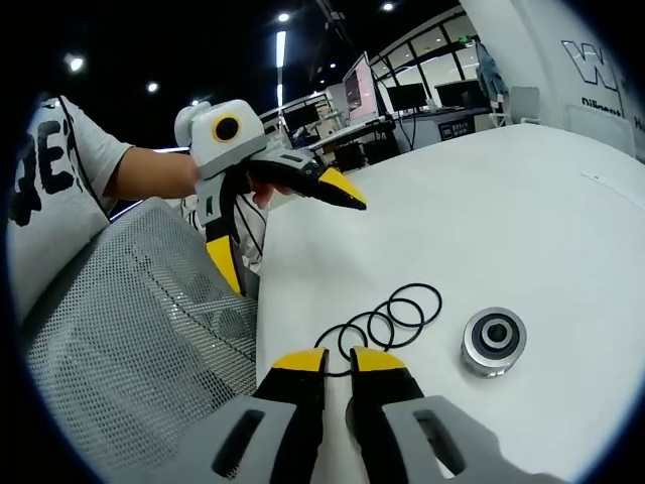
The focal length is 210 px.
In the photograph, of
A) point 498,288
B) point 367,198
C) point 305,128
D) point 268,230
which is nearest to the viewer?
point 498,288

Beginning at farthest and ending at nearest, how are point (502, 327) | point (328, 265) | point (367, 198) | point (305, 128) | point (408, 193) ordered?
point (305, 128), point (367, 198), point (408, 193), point (328, 265), point (502, 327)

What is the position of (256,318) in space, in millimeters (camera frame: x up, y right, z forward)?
(-82, -88, 231)

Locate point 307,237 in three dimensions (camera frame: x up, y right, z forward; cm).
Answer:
(1.6, -3.5, 32.0)

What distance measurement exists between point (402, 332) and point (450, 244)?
107mm

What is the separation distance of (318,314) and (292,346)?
0.123 feet

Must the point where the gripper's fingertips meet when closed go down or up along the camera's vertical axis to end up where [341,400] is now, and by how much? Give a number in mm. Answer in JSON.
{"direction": "down", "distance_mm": 34}

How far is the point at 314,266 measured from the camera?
0.248m

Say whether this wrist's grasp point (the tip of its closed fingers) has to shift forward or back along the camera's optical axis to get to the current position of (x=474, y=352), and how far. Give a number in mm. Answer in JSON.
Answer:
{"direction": "back", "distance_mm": 37}

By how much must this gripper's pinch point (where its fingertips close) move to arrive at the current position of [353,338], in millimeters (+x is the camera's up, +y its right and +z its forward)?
(-5, 12, 24)

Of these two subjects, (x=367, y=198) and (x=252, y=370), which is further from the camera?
(x=367, y=198)

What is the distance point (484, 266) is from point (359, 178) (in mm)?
386

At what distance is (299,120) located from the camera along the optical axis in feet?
9.206

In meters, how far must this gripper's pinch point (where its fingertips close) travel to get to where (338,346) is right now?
0.025

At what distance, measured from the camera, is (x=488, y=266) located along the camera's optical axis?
0.147m

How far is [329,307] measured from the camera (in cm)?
18.6

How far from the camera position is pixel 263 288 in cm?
25.0

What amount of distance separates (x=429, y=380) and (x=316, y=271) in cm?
16.7

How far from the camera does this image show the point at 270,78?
2.946 meters

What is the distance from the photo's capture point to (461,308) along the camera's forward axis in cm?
13.1

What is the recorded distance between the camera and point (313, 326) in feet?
0.570

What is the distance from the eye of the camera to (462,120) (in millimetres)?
1487

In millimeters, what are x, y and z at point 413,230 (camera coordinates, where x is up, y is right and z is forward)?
(21, 95, 234)

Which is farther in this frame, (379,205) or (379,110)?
(379,110)

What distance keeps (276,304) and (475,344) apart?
0.186 metres

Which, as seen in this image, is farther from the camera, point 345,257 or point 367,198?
point 367,198

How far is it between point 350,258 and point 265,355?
0.134 metres
